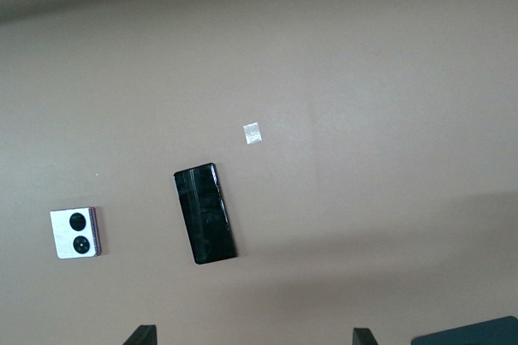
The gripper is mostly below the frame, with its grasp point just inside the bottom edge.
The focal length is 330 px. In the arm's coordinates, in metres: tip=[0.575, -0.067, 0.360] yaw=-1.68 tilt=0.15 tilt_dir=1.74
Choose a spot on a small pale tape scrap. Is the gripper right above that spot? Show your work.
Small pale tape scrap: at (253, 133)
Going straight down, the gripper lands at: (303, 218)
Error right in the image ≈ -0.076 m
Error up in the image ≈ 0.134 m
Image right, in the arm's axes = (cos(yaw), sin(yaw)) = (cos(-1.68), sin(-1.68)) = (-0.109, -0.994)
Image up, in the arm's axes = (-sin(yaw), cos(yaw)) = (0.994, -0.109)
Move = error right · image right + error up · image up = -0.076 · (-0.109, -0.994) + 0.134 · (0.994, -0.109) = (0.141, 0.061) m
Goal = tip + move = (0.575, -0.067) + (0.141, 0.061) = (0.716, -0.006) m
Distance to move = √(0.141² + 0.061²) = 0.154 m
Lined up (within 0.02 m)? 0.154 ≥ 0.02, so no
